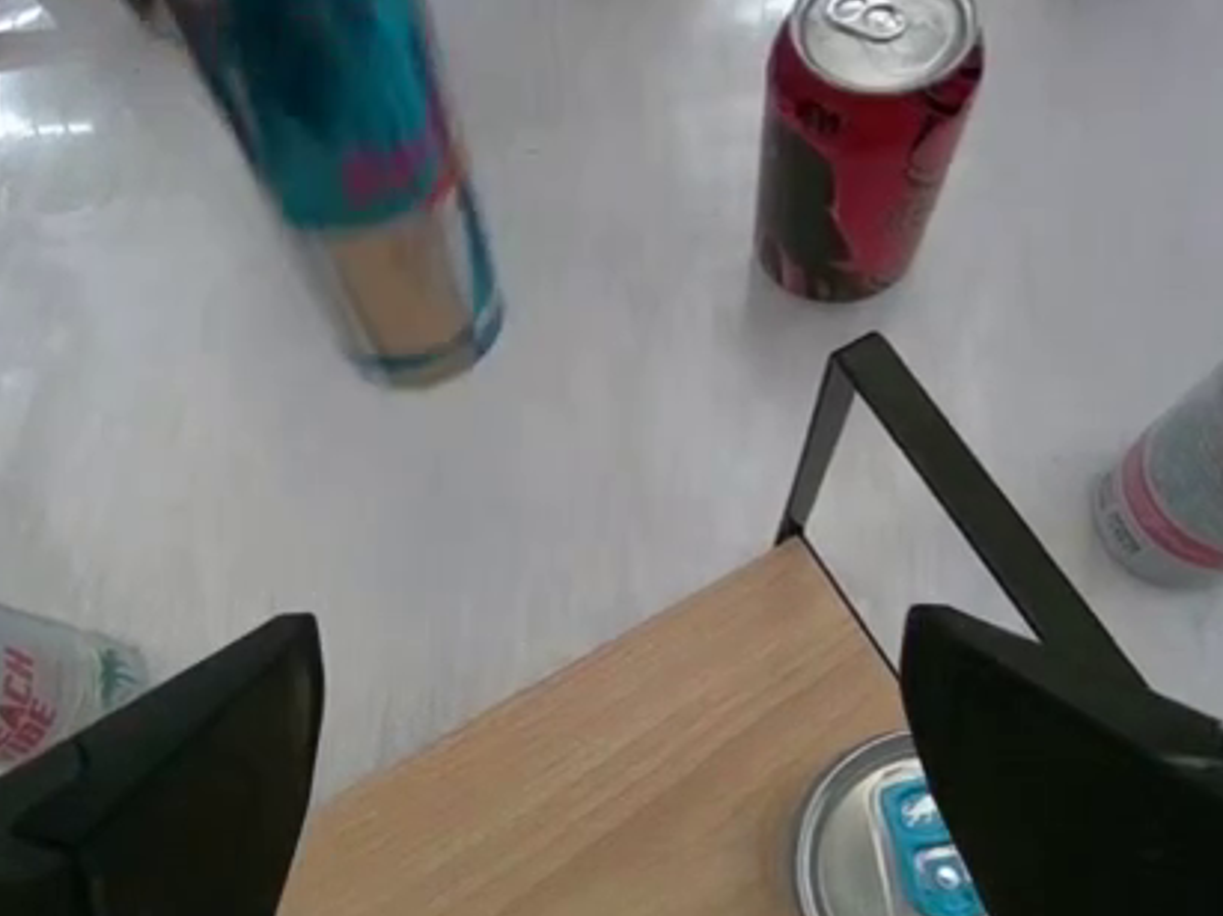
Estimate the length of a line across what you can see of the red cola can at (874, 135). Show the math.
Actual span ≈ 5.8 cm
Edge pixels: (766, 127), (956, 142)
Apparent span = √((956 − 766)² + (142 − 127)²) = 191 px
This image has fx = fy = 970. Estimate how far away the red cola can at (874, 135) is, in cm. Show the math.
Depth = focal length × actual span / apparent span = 970 × 5.8 / 191 = 29.5 cm
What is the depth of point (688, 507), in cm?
38.1
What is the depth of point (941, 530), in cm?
36.0
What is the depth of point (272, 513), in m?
0.414
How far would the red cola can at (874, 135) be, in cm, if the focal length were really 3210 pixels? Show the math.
Depth = focal length × actual span / apparent span = 3210 × 5.8 / 191 = 97.5 cm
